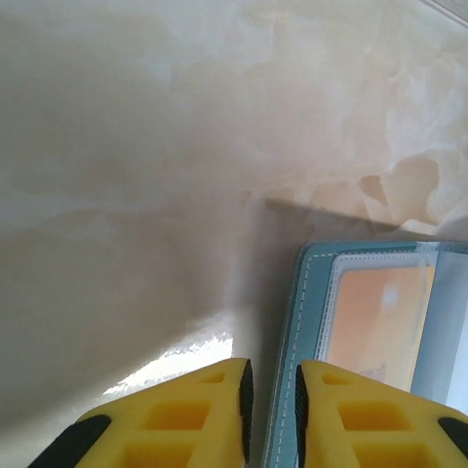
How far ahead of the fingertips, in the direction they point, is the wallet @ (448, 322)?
about 50mm
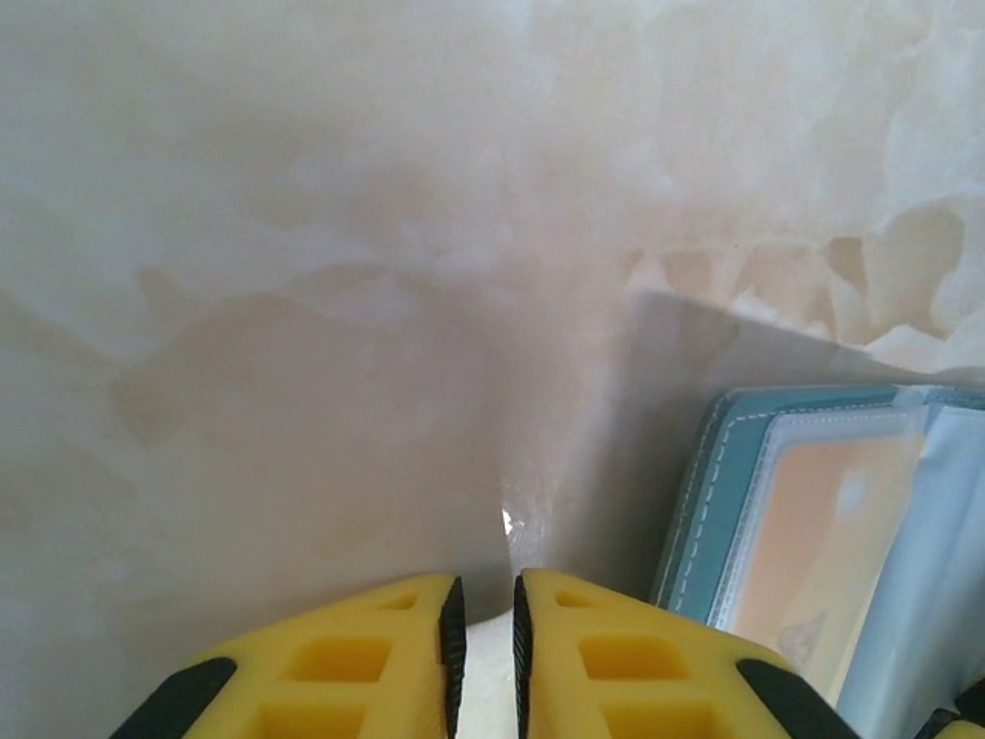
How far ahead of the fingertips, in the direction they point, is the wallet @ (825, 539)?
about 14mm
